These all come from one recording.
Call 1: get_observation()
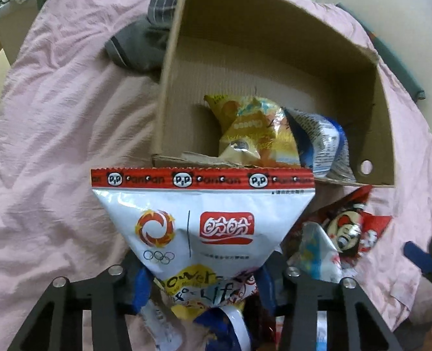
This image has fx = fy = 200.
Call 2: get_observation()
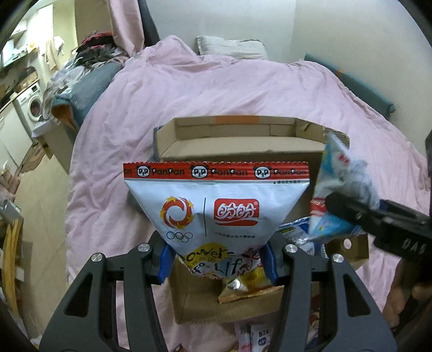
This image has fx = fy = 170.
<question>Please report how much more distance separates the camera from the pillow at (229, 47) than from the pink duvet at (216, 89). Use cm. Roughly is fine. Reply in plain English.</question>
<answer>The pillow at (229, 47) is more remote from the camera than the pink duvet at (216, 89) by 47 cm.</answer>
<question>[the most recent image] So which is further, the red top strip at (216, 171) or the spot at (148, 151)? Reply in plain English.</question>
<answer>From the camera's viewpoint, the farther of the red top strip at (216, 171) and the spot at (148, 151) is the spot at (148, 151).</answer>
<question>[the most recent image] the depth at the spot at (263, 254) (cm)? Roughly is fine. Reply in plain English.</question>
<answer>The spot at (263, 254) lies at roughly 8 cm from the camera.</answer>
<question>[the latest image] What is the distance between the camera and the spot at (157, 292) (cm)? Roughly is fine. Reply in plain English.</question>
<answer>The camera sees the spot at (157, 292) at a depth of 19 cm.</answer>
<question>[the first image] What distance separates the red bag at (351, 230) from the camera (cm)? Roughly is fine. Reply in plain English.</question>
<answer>Looking through the camera, the red bag at (351, 230) is about 14 cm away.</answer>
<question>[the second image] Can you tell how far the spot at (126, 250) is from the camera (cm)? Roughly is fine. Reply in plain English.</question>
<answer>Along the camera's viewing axis, the spot at (126, 250) is 23 cm out.</answer>
